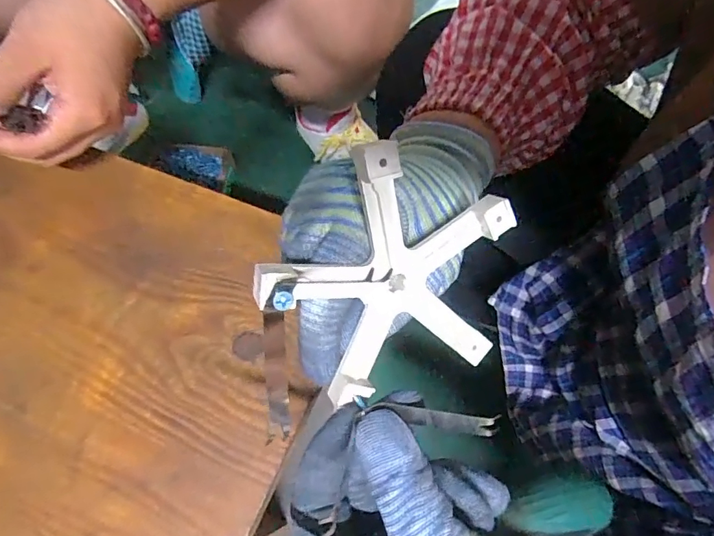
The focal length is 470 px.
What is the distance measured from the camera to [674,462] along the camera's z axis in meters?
0.328

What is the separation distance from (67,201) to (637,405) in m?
0.473

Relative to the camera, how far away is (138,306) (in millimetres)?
352

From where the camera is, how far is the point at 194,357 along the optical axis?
33.6cm

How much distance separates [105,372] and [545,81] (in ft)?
1.125

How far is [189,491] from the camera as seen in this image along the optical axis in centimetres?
30.4

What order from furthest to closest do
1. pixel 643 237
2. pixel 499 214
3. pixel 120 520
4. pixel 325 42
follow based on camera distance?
pixel 325 42
pixel 120 520
pixel 643 237
pixel 499 214

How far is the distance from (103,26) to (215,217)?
5.63 inches

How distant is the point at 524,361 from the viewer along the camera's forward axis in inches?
22.14

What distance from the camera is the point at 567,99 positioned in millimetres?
292

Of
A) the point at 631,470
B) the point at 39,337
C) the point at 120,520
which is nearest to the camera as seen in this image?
the point at 120,520

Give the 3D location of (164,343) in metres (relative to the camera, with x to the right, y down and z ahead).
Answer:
(-0.133, 0.053, 0.340)

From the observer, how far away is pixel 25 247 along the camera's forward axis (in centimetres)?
37.8

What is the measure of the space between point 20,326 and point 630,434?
463 mm

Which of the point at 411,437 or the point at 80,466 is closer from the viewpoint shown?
the point at 411,437

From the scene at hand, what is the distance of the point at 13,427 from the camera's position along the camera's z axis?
32.6cm

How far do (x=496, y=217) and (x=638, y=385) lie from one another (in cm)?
24.0

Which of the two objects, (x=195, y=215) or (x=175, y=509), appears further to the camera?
(x=195, y=215)

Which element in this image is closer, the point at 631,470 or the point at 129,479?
the point at 129,479

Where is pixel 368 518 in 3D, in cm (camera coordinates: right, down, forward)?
(0.5, 10.6, 20.0)

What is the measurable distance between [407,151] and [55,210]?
29.7 cm

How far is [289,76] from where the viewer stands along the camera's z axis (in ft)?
1.747

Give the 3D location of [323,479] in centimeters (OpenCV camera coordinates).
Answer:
(-1.3, 8.4, 18.9)
